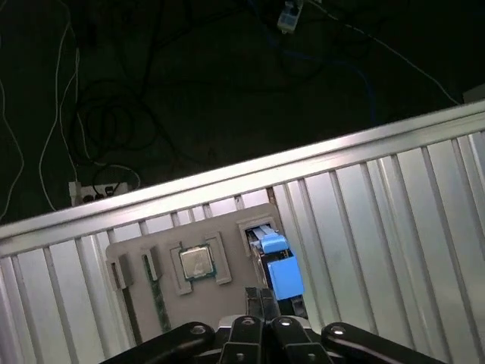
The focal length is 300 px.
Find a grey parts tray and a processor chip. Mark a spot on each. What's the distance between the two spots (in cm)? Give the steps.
Grey parts tray: at (186, 273), depth ~ 34.1 cm
Processor chip: at (195, 259), depth ~ 34.1 cm
Gap across the image ~ 2.0 cm
Depth gap = 34.1 - 34.1 = 0.0 cm
Straight-line distance = sqrt(gap across the image**2 + depth gap**2) = sqrt(2.0**2 + 0.0**2) = 2.0 cm
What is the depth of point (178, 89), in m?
1.198
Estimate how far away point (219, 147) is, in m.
1.196
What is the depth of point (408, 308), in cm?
36.4
